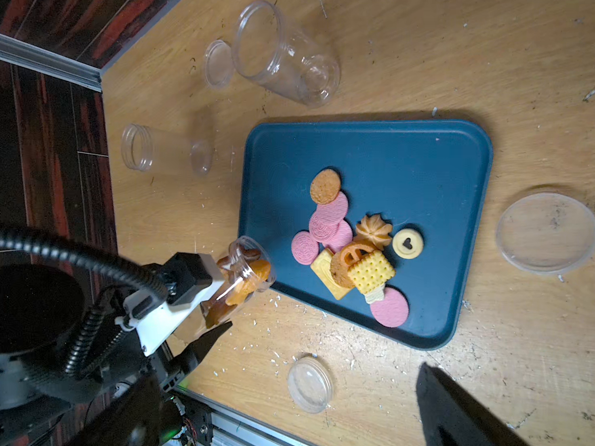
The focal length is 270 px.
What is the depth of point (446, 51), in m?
0.265
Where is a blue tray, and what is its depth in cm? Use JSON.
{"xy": [419, 166], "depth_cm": 28.3}
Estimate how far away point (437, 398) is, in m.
0.084
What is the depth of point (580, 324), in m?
0.224
